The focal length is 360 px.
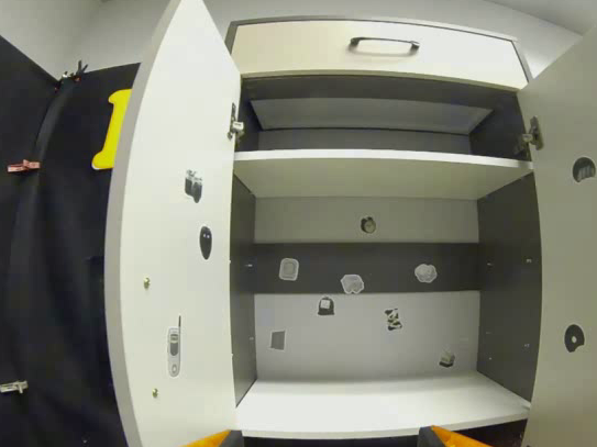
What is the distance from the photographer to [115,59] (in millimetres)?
332

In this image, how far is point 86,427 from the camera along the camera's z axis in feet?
0.778

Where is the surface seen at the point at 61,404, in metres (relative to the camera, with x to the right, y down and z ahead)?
(-0.234, 0.182, 0.236)

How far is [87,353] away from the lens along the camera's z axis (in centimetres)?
25.8

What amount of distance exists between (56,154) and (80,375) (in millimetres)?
235

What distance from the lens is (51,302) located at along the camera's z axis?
25.7 centimetres

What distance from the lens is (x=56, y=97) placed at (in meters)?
0.291

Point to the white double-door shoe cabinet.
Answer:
(373, 309)

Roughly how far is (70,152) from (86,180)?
0.040m

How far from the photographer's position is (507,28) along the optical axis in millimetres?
286

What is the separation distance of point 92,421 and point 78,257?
176 millimetres

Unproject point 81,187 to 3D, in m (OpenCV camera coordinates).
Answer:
(-0.199, -0.045, 0.280)

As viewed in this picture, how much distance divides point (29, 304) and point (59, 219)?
0.094 m

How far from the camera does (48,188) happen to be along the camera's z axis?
269mm

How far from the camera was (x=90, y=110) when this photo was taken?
0.968ft
